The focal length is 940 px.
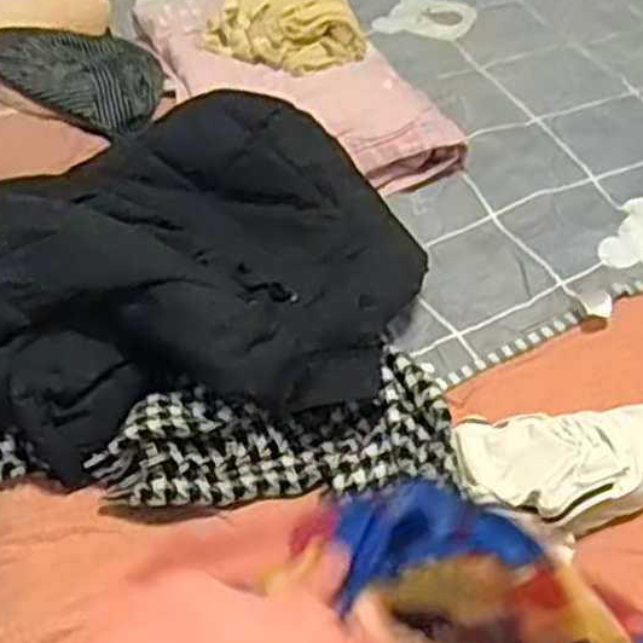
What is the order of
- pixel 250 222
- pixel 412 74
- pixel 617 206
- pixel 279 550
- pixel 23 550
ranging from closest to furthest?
pixel 279 550
pixel 23 550
pixel 250 222
pixel 617 206
pixel 412 74

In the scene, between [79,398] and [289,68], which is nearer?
[79,398]

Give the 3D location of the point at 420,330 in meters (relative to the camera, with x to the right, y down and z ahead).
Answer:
(0.117, 0.011, 1.129)

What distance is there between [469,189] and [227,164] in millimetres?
396

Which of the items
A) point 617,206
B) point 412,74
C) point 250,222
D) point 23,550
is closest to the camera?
point 23,550

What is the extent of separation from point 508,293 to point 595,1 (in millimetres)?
795

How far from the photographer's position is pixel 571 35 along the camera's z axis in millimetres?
1617

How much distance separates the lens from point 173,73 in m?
1.299

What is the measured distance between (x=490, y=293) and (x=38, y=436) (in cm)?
57.1

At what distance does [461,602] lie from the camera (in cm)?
82.2

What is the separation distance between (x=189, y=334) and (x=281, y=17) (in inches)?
25.02

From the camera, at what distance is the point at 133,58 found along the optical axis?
4.148ft

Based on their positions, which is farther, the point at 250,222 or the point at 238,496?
the point at 250,222

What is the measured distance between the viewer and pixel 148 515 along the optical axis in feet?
3.022

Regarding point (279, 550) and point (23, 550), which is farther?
point (23, 550)

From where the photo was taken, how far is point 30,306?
3.129ft

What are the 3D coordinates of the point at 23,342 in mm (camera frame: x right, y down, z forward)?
(-307, 22, 955)

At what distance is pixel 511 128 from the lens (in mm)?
1442

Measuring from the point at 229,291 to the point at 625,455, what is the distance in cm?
43.3

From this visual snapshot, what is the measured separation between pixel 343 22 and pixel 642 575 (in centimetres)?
83.4

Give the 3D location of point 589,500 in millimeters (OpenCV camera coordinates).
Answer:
(266, 178, 934)

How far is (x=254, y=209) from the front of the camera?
1069mm

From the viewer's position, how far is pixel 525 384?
1084 mm
